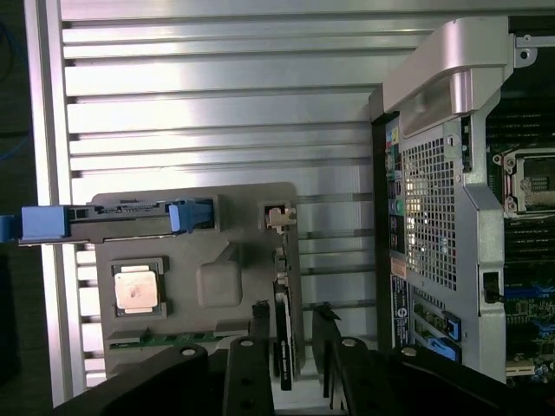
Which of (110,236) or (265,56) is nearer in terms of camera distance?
(110,236)

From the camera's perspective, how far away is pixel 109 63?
36.6 centimetres

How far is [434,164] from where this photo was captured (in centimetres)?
26.2

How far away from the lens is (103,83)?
0.366 m

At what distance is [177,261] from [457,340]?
269mm

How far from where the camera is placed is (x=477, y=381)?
0.279 ft

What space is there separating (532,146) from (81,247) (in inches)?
19.63

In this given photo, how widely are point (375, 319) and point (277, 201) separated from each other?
17.7 cm

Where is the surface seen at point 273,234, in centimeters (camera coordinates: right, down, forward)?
(-0.3, 2.4, 37.0)

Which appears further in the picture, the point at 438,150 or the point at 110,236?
the point at 438,150

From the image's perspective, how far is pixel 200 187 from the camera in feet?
1.210

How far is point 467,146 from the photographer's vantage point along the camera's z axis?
226 mm

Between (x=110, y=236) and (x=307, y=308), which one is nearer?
(x=110, y=236)

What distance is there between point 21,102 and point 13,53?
0.613 ft

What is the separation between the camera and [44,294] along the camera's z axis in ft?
1.216

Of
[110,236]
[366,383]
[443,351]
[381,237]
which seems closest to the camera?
[366,383]

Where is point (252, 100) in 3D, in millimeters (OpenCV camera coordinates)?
(-26, -120, 370)

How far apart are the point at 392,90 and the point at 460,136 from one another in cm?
9.8

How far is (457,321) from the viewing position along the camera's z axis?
23.4 centimetres

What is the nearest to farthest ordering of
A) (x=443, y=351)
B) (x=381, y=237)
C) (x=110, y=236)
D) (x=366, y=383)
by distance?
(x=366, y=383) → (x=110, y=236) → (x=443, y=351) → (x=381, y=237)

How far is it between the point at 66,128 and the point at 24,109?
1.198m

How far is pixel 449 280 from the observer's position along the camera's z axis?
246mm

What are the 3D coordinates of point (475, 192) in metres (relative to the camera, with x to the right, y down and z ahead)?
(0.129, -0.012, 0.220)
